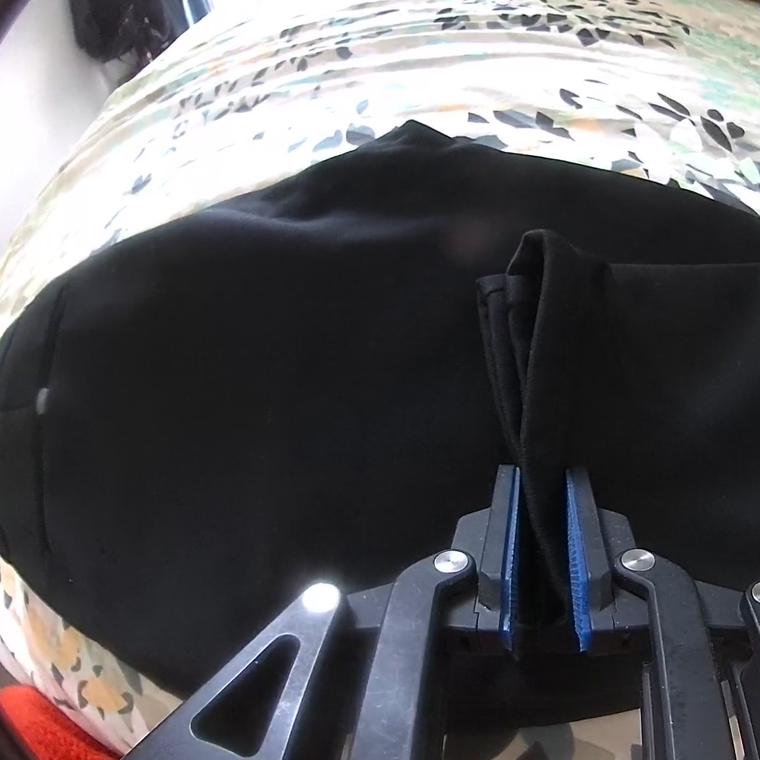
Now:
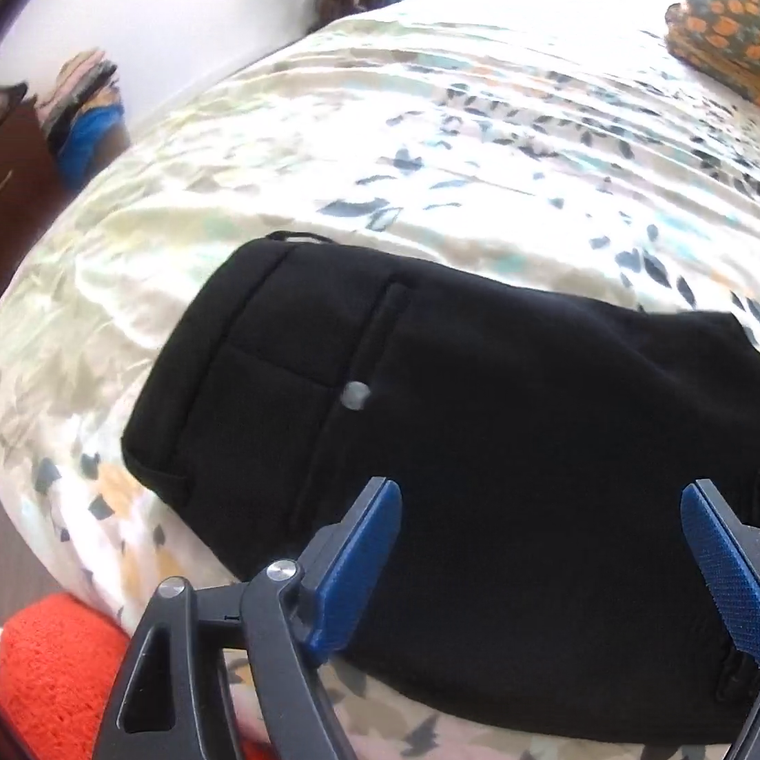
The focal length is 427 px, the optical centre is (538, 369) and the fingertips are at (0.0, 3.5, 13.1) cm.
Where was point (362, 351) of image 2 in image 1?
[46, 361]
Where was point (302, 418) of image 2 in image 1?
[26, 440]
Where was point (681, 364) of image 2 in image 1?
[340, 201]
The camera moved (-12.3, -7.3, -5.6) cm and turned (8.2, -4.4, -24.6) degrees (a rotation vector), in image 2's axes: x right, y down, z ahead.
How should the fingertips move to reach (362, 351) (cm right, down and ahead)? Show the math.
In image 1: (46, 361)
Lens distortion: too large to triangulate
Depth ≈ 16.9 cm
Right of the camera ≈ -7.4 cm
Down from the camera ≈ -0.8 cm
From the fingertips = (right, down, depth) − fingertips = (-7.4, -0.8, 16.9) − (0.0, 3.5, 13.1) = (-7.4, -4.3, 3.8) cm
Between the fingers? no
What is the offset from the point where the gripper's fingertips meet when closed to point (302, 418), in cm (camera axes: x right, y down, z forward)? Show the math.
In image 1: (26, 440)
Lens distortion: too large to triangulate
Depth ≈ 15.2 cm
Right of the camera ≈ -9.5 cm
Down from the camera ≈ 2.0 cm
From the fingertips = (right, down, depth) − fingertips = (-9.5, 2.0, 15.2) − (0.0, 3.5, 13.1) = (-9.5, -1.5, 2.1) cm
Between the fingers? no
